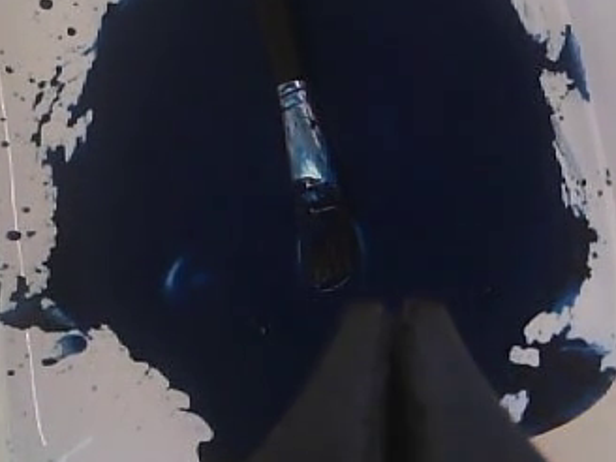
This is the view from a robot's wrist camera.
Q: Tell me whether the brush at (331,254) is left or right of the end effector.
A: The brush at (331,254)? left.
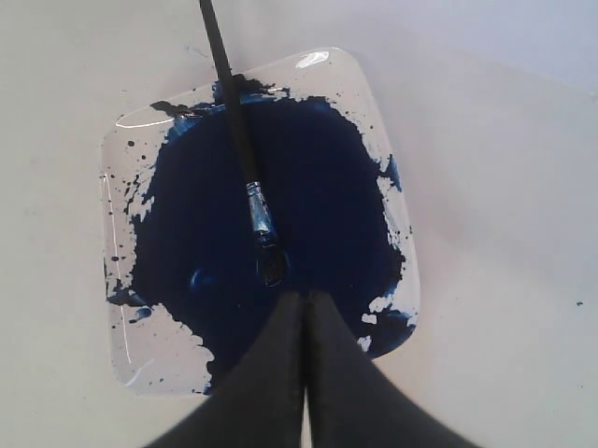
Q: Tell me whether the brush at (273,266) is left or right of the end effector.
A: The brush at (273,266)? left.
